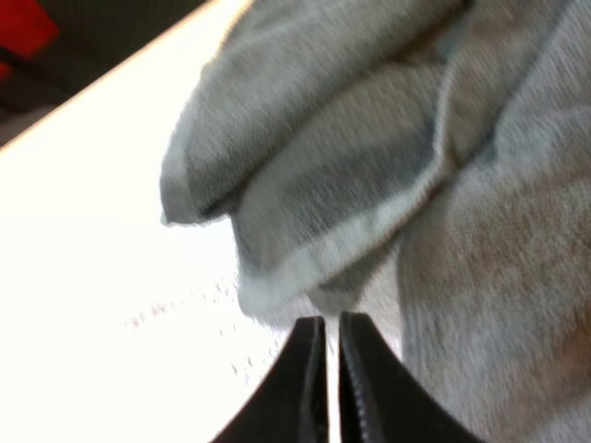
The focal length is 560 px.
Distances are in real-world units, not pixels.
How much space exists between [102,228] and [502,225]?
251mm

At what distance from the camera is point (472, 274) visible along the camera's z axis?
0.194 metres

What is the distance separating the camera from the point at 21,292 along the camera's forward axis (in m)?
0.384

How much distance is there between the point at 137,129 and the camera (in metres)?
0.358

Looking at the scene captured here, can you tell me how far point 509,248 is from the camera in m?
0.191

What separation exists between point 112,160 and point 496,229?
25.9 cm

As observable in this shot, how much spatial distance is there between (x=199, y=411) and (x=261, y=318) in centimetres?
5.8

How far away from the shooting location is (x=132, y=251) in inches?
13.16

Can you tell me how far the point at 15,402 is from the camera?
36.3cm

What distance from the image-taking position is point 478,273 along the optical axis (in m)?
0.193

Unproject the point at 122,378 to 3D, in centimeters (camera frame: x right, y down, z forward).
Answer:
(-10.1, 8.3, 31.8)

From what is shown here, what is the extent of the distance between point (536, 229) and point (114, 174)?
0.262 m

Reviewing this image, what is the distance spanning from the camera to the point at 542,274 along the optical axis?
7.44 inches

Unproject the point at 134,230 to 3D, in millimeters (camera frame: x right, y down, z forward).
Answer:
(-100, 0, 337)

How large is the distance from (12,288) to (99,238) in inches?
3.48

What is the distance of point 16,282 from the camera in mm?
389

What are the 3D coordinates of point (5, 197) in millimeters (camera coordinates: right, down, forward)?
(-219, -24, 418)

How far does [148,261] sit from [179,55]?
0.430 ft
